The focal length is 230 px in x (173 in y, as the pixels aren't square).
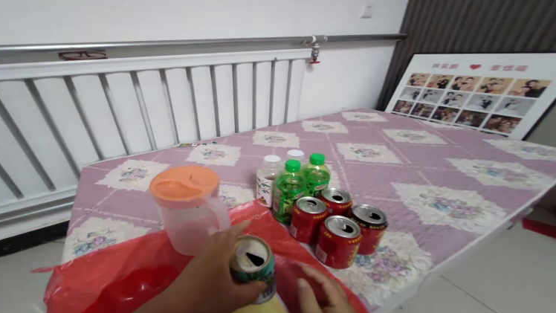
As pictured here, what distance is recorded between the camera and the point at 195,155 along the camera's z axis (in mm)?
873

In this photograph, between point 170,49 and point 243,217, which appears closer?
point 243,217

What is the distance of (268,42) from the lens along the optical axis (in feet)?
3.120

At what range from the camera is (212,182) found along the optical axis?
412 mm

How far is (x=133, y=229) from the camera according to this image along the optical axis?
0.518m

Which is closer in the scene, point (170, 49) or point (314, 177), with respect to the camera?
point (314, 177)

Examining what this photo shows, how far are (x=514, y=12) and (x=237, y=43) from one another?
1.183 metres

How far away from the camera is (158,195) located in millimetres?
376

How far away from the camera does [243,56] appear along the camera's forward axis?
34.19 inches

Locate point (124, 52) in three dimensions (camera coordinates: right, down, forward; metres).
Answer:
(-0.520, -0.472, 0.656)

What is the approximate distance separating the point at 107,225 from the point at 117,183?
0.206 m

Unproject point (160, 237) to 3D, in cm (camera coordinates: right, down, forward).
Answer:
(-26.3, 24.0, 51.5)

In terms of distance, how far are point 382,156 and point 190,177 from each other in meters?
0.730

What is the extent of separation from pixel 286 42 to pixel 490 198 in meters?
0.965

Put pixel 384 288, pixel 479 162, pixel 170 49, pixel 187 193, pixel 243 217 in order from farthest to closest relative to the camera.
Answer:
1. pixel 479 162
2. pixel 170 49
3. pixel 243 217
4. pixel 384 288
5. pixel 187 193

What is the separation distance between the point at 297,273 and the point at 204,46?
3.173 ft

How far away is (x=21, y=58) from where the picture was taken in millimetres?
498

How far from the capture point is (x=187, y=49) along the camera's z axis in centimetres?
77.7

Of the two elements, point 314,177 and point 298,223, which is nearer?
point 298,223

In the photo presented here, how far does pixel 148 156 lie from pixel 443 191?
94.6 centimetres

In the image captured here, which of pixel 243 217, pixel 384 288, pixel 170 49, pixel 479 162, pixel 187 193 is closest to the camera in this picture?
pixel 187 193

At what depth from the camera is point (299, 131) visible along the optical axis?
1.131 metres

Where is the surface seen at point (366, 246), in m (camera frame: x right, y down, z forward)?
(0.154, 0.215, 0.518)
